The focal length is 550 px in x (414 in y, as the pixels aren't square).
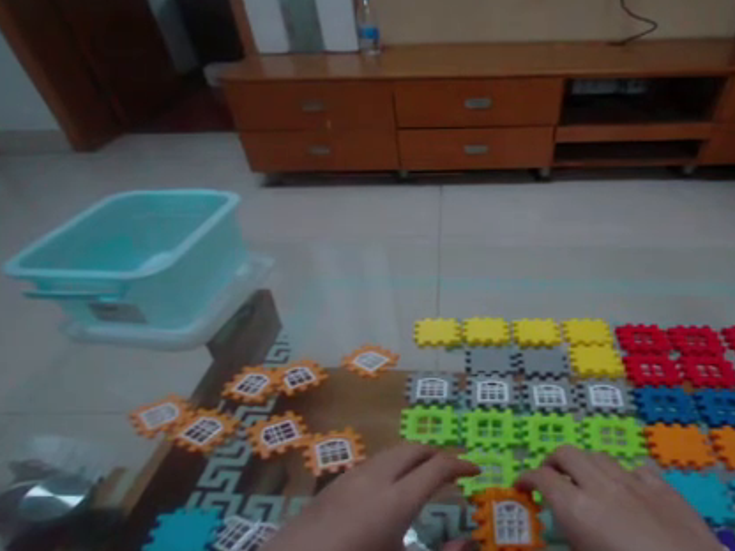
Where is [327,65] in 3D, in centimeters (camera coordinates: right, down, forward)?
(-12.8, -98.8, 206.8)

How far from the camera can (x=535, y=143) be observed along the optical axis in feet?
5.792

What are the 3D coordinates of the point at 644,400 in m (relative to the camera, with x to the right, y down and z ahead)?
(0.267, 0.159, 0.487)

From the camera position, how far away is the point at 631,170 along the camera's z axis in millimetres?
1883

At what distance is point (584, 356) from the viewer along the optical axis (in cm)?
55.0

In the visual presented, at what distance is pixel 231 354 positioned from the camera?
795mm

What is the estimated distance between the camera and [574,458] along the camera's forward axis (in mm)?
325

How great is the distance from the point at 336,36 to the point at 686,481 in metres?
2.047

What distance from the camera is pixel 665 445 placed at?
0.437 metres

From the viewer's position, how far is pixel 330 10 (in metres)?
1.897

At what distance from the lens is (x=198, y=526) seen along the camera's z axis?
44.2 centimetres

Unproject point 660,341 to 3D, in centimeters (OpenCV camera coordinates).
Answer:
(32.5, 9.6, 56.3)

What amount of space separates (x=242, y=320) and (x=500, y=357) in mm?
410

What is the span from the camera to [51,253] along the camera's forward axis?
2.185 ft
